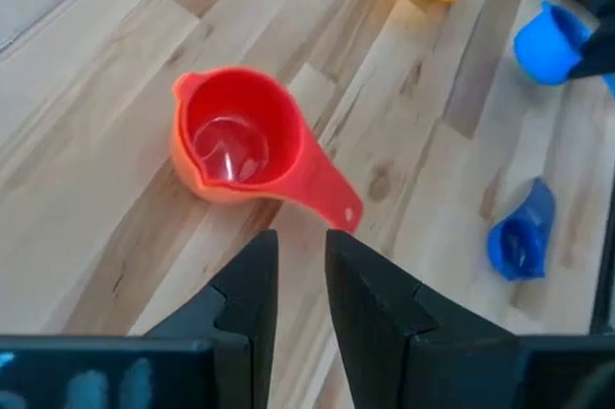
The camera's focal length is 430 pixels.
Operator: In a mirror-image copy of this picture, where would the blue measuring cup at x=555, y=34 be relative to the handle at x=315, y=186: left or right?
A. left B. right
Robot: A
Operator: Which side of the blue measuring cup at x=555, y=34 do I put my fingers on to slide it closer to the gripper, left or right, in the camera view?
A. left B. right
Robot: B
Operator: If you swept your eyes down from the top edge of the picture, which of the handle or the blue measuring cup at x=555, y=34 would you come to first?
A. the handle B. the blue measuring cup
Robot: B
